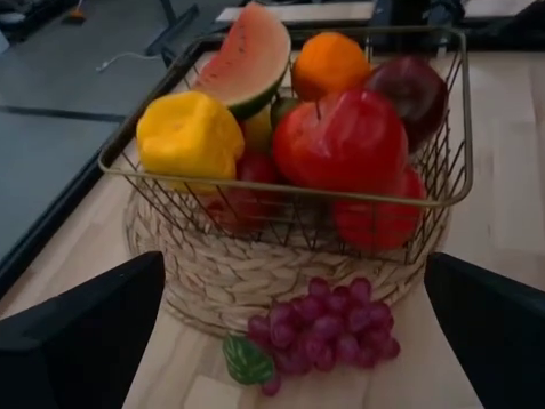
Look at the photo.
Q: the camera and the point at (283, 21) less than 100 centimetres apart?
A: Yes
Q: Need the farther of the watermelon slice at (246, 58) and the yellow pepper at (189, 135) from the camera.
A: watermelon slice
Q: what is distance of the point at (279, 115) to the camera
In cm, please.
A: 37
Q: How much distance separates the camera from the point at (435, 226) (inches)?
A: 14
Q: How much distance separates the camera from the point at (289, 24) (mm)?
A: 683
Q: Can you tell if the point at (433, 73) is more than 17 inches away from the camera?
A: No
